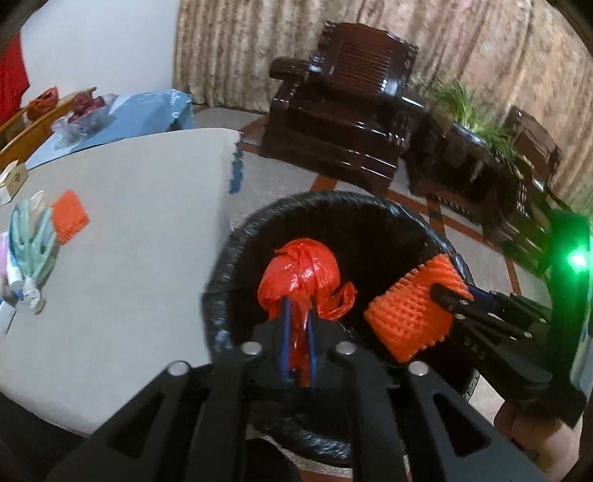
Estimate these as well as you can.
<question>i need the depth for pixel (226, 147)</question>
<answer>Roughly 18.8 in from the viewpoint.</answer>
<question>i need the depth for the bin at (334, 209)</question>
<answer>Roughly 13.0 in from the viewpoint.</answer>
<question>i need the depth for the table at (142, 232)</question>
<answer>Roughly 10.9 in from the viewpoint.</answer>
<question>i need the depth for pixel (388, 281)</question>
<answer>Roughly 14.6 in from the viewpoint.</answer>
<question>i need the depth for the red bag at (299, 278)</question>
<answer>Roughly 5.6 in from the viewpoint.</answer>
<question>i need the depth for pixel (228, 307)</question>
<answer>Roughly 8.1 in from the viewpoint.</answer>
